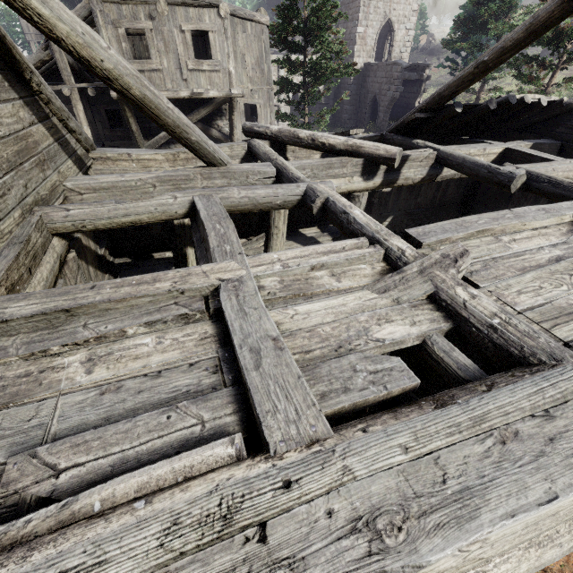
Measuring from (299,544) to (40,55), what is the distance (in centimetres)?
2057

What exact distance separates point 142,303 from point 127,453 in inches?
56.0

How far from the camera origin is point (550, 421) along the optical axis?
1740 millimetres

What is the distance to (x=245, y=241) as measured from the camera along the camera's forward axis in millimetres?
10039

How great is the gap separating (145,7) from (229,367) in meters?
14.4

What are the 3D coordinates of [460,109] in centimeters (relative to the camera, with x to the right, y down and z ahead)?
(458, -466, 754)

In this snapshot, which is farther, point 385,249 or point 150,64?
point 150,64

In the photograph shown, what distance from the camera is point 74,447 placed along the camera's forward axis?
5.79 ft

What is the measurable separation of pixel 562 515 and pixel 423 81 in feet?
104

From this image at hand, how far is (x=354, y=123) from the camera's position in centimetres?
2959

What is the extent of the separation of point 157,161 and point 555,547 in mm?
9304

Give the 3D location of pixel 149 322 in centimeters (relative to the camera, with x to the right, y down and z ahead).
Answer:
(-123, 33, 259)

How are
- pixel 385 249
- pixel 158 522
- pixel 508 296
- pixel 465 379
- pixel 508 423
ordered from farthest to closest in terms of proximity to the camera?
pixel 385 249 > pixel 508 296 > pixel 465 379 > pixel 508 423 > pixel 158 522

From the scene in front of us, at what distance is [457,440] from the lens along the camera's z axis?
65.9 inches

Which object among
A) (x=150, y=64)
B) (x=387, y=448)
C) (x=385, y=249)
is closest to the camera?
(x=387, y=448)

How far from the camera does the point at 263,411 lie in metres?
1.82

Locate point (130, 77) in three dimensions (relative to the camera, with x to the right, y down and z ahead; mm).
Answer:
(-2307, -3087, 4230)

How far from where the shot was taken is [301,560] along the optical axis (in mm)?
1270

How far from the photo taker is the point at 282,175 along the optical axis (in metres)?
6.23

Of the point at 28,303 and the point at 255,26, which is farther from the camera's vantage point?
the point at 255,26

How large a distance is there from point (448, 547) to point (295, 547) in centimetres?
69

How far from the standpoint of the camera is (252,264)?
3.25m
